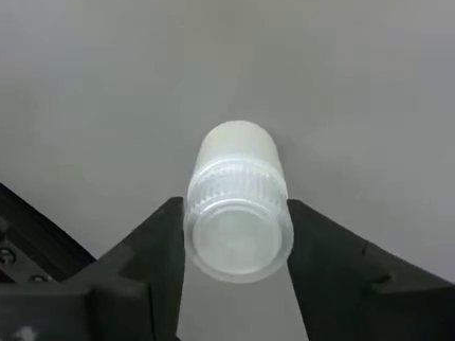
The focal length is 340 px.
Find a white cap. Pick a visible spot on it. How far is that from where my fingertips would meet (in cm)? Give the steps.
Where the fingertips would meet: pixel (235, 213), depth ~ 11.0 cm
White cap: pixel (237, 218), depth ~ 8.8 cm
Forward = object depth - fingertip depth = 8.8 - 11.0 = -2.2 cm
Right of the fingertips ~ -0.2 cm
Down from the fingertips ~ -0.2 cm
Total distance = sqrt(forward**2 + right**2 + down**2) = sqrt((-2.2)**2 + (-0.2)**2 + (-0.2)**2) = 2.2 cm
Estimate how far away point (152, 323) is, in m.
0.06
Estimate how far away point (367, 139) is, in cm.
13.5
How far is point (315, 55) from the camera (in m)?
0.12
